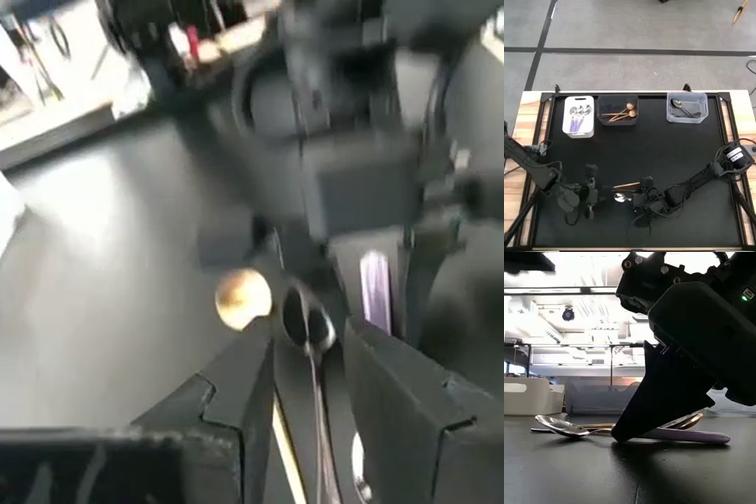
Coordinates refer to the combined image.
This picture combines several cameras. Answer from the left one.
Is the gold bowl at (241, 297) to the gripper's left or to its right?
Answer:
Left.
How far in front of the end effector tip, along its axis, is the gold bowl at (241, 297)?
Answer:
19.5 centimetres.
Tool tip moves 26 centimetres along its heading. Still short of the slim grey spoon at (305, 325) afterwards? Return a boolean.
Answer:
False
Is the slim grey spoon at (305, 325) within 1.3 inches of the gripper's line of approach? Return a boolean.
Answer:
False
